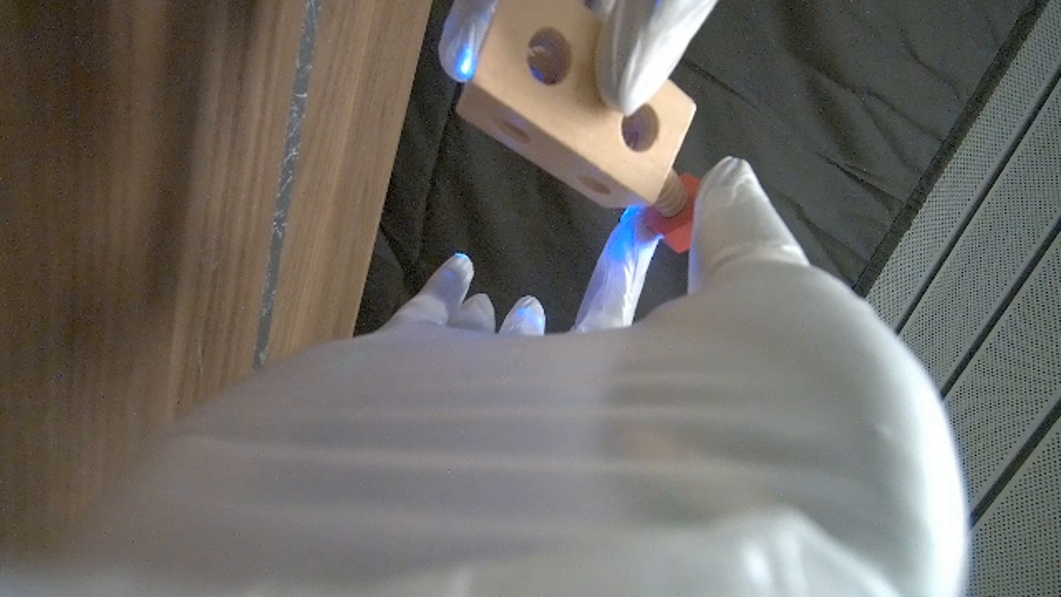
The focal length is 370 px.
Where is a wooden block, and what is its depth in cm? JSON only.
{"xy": [532, 101], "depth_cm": 9.6}
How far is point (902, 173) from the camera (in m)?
0.607
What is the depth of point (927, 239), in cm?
118.9
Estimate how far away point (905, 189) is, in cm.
61.6
